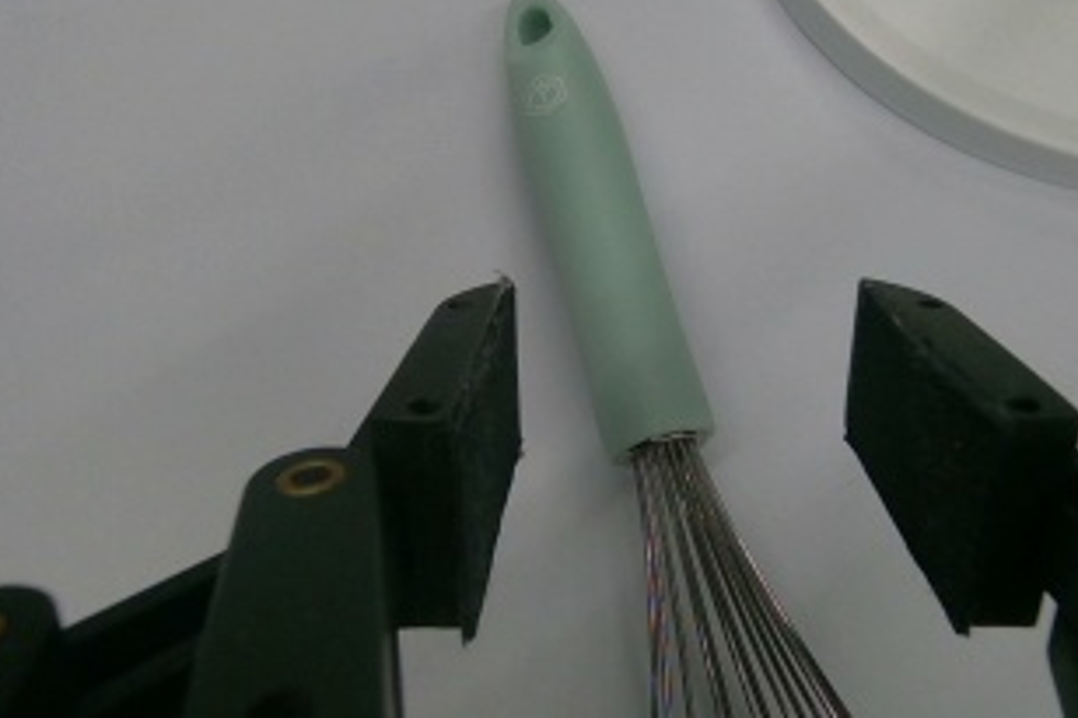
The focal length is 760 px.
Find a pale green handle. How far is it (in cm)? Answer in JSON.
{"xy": [649, 394], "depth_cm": 14.2}
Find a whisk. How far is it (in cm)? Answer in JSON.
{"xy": [603, 246], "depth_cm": 15.7}
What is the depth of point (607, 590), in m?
0.156
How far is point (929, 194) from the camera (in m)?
0.190
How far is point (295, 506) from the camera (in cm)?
6.4
